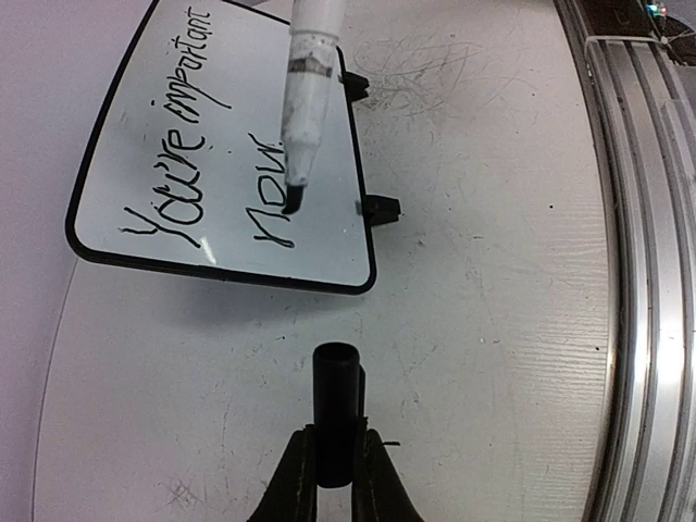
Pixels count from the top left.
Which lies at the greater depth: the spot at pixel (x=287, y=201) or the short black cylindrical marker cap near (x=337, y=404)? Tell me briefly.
It would be the spot at pixel (x=287, y=201).
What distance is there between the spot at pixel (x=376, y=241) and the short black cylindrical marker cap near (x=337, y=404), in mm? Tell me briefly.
It comes to 231 mm.
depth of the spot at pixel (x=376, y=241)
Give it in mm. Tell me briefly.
About 307 mm from the camera.
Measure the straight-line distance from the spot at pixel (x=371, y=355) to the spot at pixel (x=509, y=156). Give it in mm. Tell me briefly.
approx 201 mm
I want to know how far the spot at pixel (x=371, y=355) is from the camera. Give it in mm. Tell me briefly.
Maybe 275 mm.
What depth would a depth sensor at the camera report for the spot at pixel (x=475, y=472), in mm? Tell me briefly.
213 mm.
